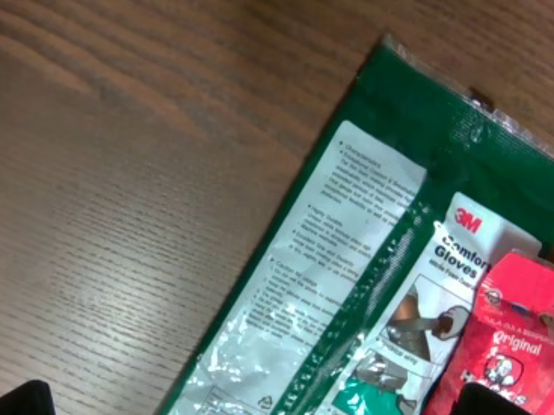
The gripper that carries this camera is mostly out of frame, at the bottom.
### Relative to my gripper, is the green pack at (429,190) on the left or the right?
right

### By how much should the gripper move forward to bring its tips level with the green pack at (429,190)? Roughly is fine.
17 centimeters

